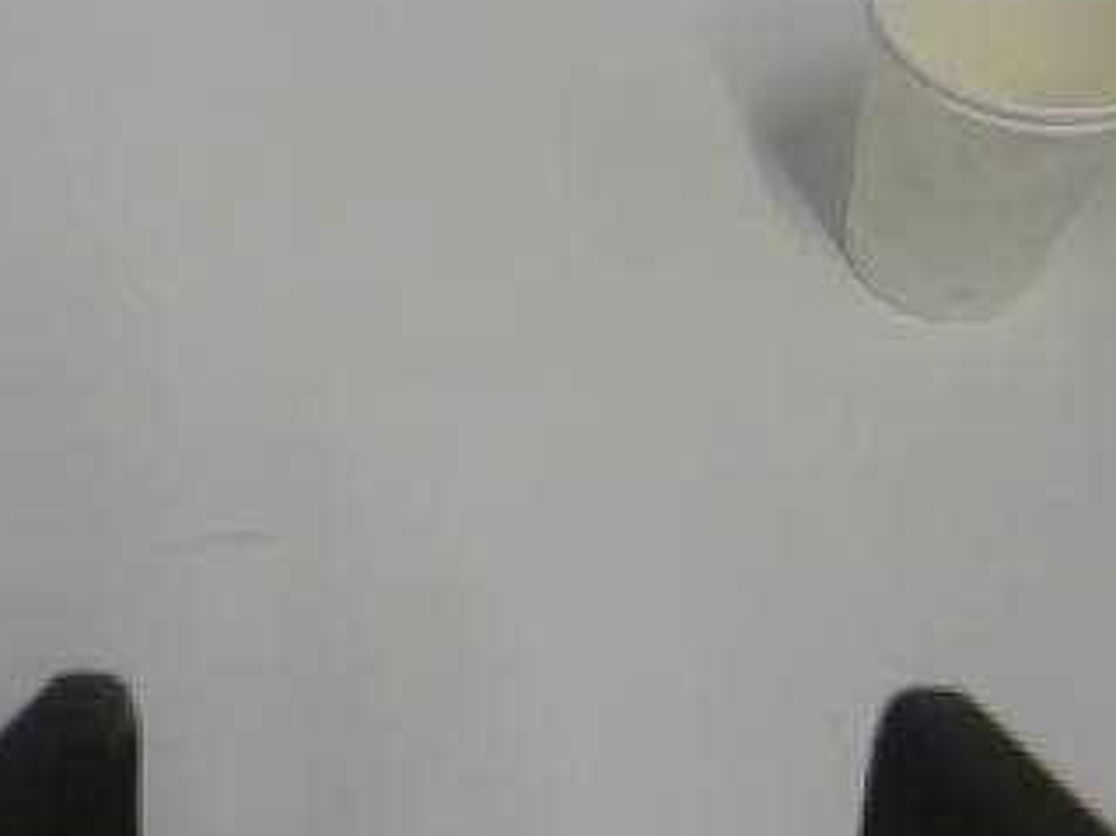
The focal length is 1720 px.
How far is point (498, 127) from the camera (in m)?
0.475
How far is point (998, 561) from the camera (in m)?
0.386
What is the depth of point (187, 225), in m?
0.443
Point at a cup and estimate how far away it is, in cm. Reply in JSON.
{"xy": [1019, 33], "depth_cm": 40.5}
